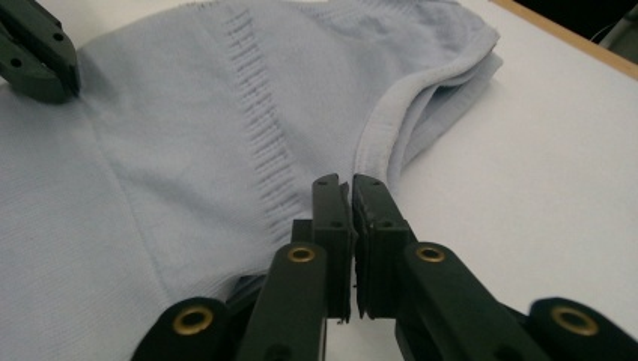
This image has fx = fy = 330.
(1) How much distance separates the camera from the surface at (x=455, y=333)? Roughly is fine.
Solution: Approximately 5 cm.
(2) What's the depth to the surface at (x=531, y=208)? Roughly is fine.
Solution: The camera is 19 cm from the surface at (x=531, y=208).
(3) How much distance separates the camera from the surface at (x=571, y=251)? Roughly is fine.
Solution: Maybe 17 cm.
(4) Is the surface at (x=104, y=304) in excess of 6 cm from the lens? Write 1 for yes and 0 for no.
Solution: 1
